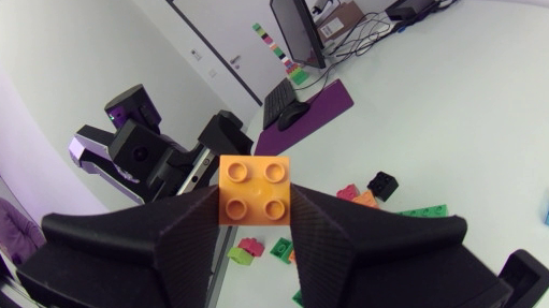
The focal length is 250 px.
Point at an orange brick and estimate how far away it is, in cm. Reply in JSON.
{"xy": [254, 175], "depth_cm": 10.8}
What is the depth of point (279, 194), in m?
0.10
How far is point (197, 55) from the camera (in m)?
2.65
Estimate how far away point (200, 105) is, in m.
2.41
